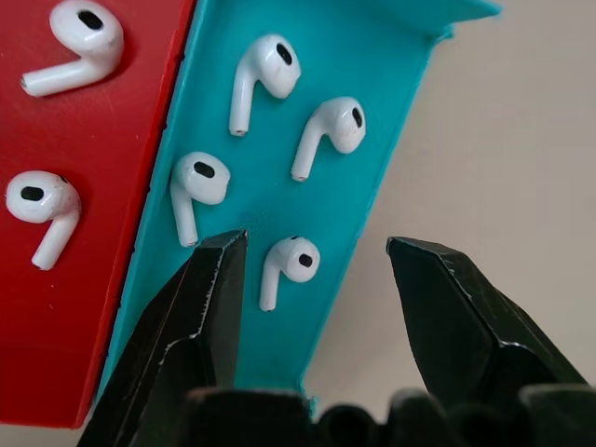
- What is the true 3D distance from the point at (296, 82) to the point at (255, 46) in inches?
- 0.7 inches
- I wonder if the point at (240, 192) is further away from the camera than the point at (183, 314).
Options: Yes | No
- Yes
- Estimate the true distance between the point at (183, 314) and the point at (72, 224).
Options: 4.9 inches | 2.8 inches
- 2.8 inches
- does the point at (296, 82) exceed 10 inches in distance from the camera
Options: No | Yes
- No
